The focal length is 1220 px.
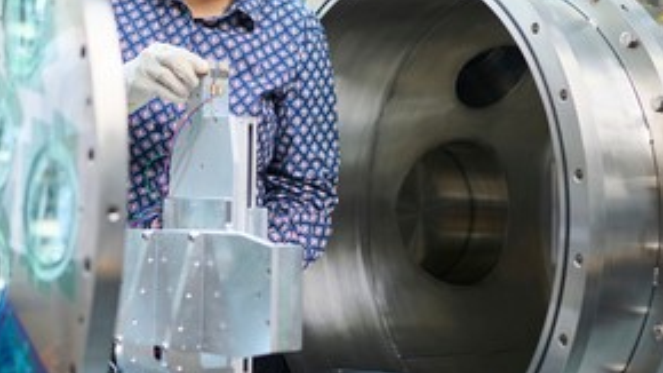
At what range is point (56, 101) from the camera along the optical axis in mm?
833

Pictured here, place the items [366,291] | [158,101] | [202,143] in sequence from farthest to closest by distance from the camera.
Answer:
[366,291], [158,101], [202,143]

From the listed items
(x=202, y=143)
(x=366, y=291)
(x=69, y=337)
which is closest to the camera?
(x=69, y=337)

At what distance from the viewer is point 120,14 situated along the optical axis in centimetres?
126

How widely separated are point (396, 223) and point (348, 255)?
0.38 ft

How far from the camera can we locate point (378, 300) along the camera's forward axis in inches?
72.4

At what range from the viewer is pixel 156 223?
1.22 metres

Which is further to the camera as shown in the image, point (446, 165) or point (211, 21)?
point (446, 165)

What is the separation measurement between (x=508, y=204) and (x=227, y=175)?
3.86ft

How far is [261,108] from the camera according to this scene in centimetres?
127

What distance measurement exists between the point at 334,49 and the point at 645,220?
2.36 feet

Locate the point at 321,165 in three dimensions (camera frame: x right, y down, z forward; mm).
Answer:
(-11, -23, 1340)

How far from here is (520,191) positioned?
2.11 m

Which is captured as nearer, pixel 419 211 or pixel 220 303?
pixel 220 303

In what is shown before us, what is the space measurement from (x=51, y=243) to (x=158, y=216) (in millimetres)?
401

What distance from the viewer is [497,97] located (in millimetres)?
2049

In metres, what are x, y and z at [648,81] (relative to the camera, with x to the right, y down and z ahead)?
(0.33, -0.11, 1.25)

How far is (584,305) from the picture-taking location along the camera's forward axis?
114 cm

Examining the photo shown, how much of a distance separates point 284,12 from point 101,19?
1.76ft

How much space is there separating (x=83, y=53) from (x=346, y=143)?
3.58 ft

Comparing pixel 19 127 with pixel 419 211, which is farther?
pixel 419 211

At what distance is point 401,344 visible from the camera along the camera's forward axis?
1.83 m

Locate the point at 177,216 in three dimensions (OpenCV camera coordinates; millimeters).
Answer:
(-128, 25, 1014)
